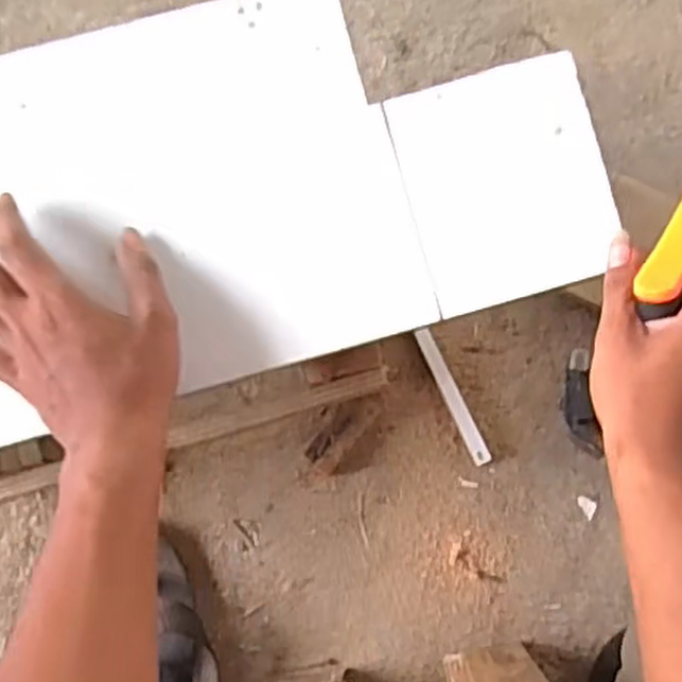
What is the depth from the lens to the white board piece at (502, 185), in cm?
48.5
